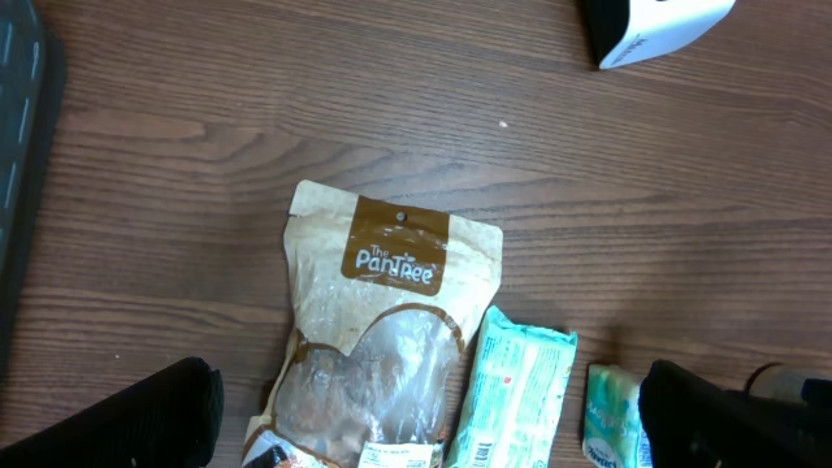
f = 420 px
Q1. In the left-right direction, how far is the barcode seen at (484,447) from the fingers? Give it in cm. Digits only. Use signs: + is right.
A1. +4.9

Q2. whats the distance to the PanTree snack pouch seen at (397,265) from the gripper fingers
Give it in cm. Digits only.
A2. 19.2

Q3. From the fingertips, how far forward (along the gripper axis) is the barcode seen at (484,447)? Give it in cm. Digits only.
A3. 13.4

Q4. Must the jaws be moved left so they line up with the teal packet seen at (524,359)? (yes/no)
A4. no

Q5. how much further forward from the gripper tips to the teal packet seen at (524,359)
Give it in cm. Digits only.
A5. 16.3

